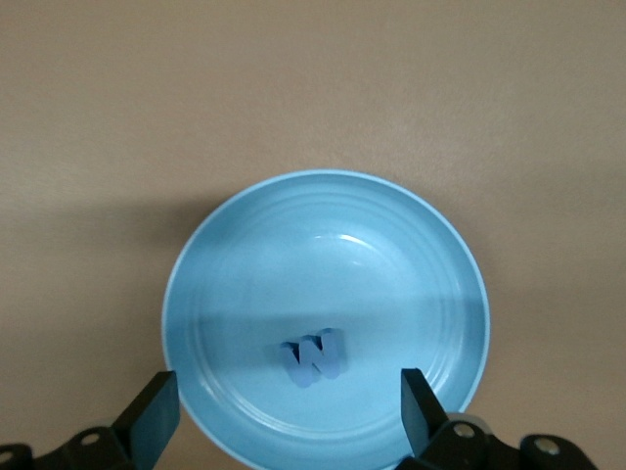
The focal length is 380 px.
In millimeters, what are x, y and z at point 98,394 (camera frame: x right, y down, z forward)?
(-149, 108, 258)

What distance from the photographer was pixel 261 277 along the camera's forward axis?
24.2cm

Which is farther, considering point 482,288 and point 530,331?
point 530,331

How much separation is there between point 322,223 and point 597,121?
0.613 feet

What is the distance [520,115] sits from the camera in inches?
9.38

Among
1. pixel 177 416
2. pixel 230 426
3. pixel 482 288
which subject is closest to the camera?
pixel 177 416

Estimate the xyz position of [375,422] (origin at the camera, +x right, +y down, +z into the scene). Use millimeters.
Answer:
(40, 123, 250)

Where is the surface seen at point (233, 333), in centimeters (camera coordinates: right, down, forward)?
(-5.3, 6.3, 24.6)

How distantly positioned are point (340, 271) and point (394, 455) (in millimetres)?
123

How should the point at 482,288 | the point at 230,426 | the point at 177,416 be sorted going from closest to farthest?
the point at 177,416 → the point at 482,288 → the point at 230,426

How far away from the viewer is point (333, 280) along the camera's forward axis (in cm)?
24.3

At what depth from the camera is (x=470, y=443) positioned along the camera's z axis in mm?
98

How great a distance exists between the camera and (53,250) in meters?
0.247

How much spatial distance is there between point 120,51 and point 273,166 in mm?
118

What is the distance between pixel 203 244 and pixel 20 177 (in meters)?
0.131

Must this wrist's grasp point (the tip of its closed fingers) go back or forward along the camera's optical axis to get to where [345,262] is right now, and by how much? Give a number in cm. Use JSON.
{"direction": "forward", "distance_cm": 7.8}

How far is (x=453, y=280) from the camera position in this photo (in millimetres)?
234

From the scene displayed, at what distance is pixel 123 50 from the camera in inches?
9.15

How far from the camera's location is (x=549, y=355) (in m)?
0.256

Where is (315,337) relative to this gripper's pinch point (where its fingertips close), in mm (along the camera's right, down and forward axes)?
(11, 6, 83)

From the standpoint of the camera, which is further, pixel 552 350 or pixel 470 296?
pixel 552 350

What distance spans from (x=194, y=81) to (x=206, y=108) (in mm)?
18

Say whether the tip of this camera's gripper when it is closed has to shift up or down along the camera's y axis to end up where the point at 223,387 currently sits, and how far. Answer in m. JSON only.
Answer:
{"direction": "down", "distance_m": 0.039}

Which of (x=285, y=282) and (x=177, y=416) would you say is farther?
(x=285, y=282)

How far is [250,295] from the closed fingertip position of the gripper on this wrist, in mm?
88

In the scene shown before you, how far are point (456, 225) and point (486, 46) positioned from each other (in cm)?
11.3

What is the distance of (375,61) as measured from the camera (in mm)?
234
